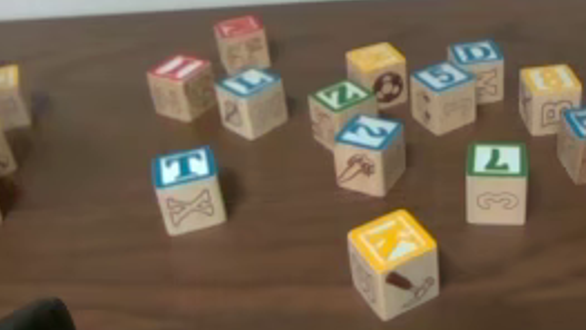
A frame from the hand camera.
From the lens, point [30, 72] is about 22 inches away.
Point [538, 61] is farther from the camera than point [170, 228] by 4 inches.
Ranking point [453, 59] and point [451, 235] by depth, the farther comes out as point [453, 59].
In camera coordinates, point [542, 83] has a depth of 16 inches.
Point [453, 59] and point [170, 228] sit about 8 inches from each other.
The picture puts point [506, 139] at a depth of 16 inches.
